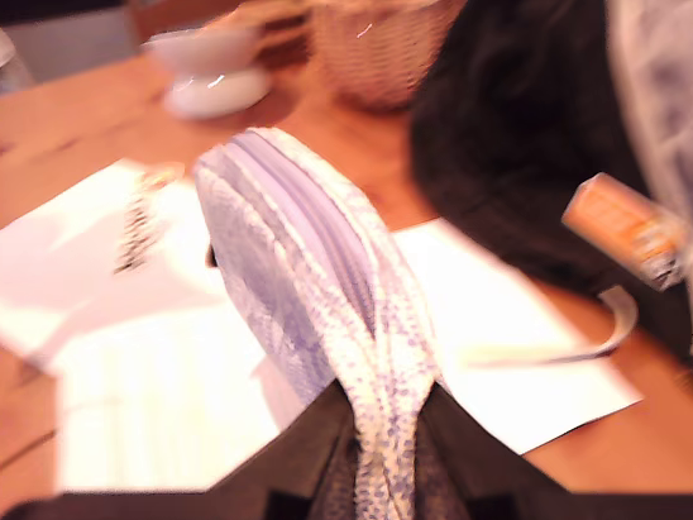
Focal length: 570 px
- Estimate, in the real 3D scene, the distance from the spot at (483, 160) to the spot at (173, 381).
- Estimated: 29.9 cm.
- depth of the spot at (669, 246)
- Its depth is about 37.2 cm.
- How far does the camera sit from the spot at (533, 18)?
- That's 47.0 cm.
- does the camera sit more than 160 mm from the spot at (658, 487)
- yes
